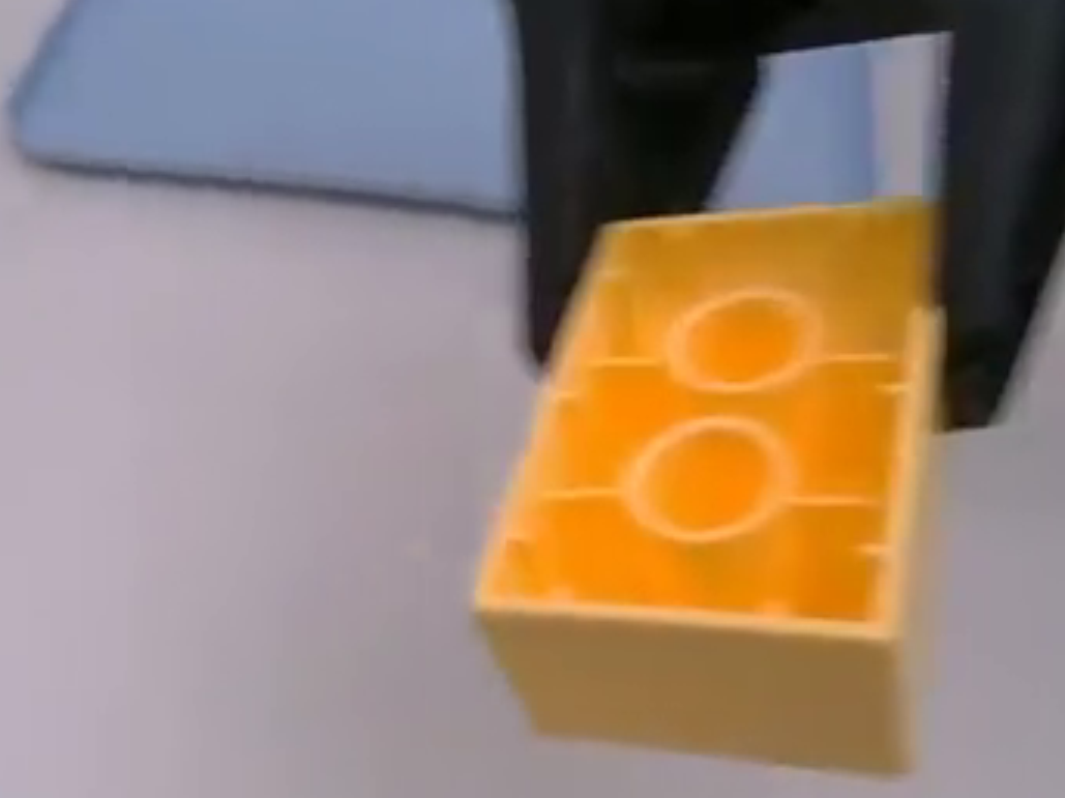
1. Where along the depth axis is the yellow block at [703, 554], counting from the camera in cm? Answer in JSON.
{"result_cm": 9.3}
2. What does the yellow block at [703, 554] measure across in cm? Answer in JSON.
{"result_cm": 3.2}
